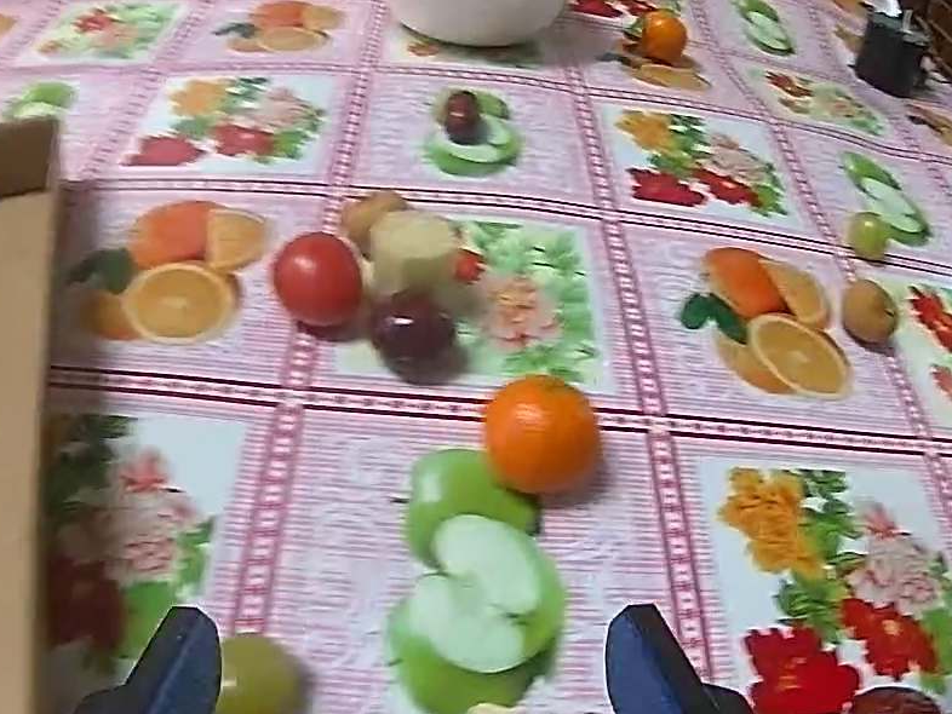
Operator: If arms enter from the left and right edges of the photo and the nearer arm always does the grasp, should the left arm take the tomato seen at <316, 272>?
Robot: yes
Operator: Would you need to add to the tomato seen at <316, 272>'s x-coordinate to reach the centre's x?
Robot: yes
